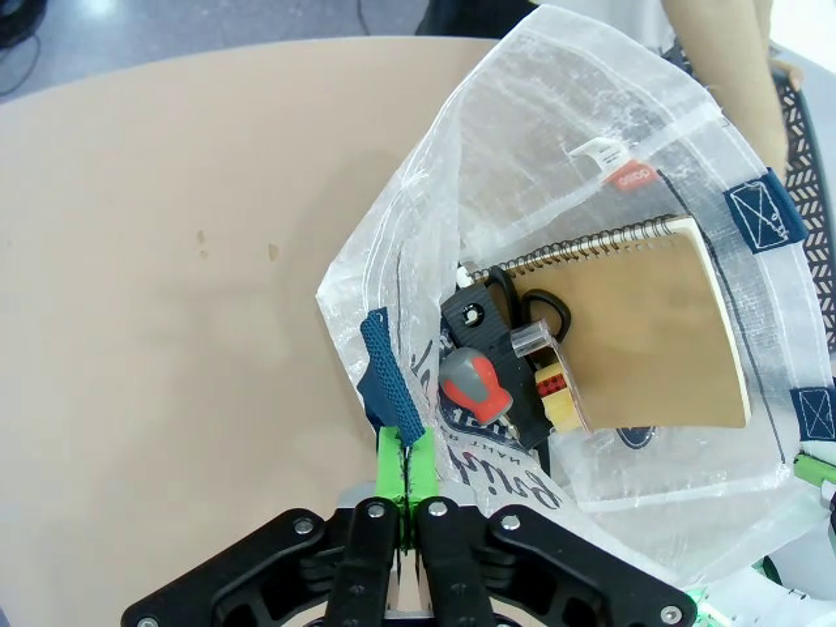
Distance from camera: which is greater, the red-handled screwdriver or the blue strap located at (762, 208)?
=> the red-handled screwdriver
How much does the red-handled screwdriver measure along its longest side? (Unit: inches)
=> 1.8 inches
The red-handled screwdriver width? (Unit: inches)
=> 1.1 inches
